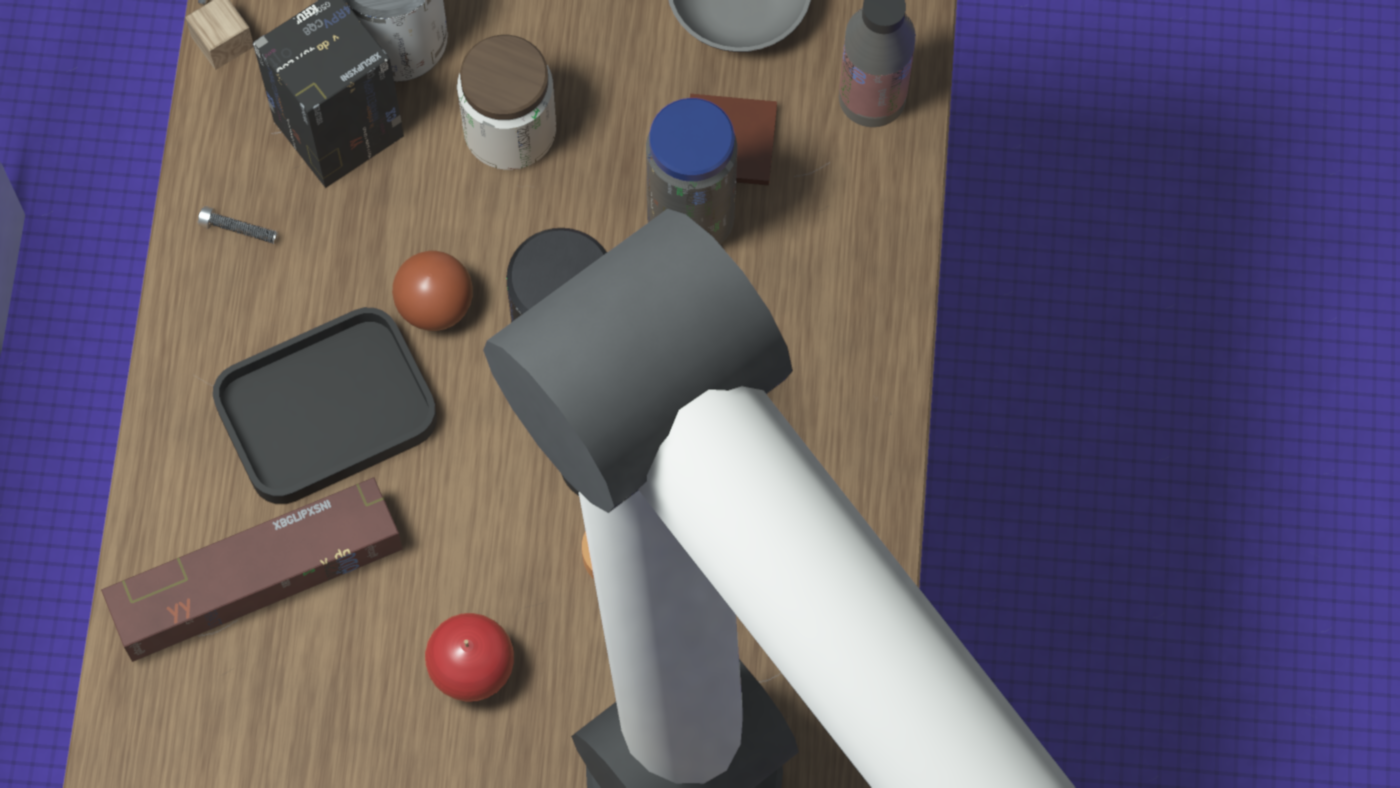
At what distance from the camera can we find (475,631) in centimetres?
218.0

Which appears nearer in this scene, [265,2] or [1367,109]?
[265,2]

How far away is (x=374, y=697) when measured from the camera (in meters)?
2.22

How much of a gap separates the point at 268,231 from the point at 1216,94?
1.15 meters

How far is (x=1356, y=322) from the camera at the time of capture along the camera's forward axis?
304.5cm

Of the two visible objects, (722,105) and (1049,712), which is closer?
(722,105)

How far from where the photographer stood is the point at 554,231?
87.47 inches

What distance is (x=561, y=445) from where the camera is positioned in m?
1.53

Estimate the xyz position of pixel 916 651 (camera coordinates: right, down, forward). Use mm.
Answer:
(101, 120, 1512)

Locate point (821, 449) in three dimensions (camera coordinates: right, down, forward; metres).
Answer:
(0.086, 0.039, 2.285)

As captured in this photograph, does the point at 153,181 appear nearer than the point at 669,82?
No

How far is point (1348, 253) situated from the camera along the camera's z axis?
3.07 meters

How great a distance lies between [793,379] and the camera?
7.556ft

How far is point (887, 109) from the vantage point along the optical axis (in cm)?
234.8

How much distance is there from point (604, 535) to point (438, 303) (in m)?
0.62

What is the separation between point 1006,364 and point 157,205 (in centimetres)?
96.7

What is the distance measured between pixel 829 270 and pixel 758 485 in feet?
2.74
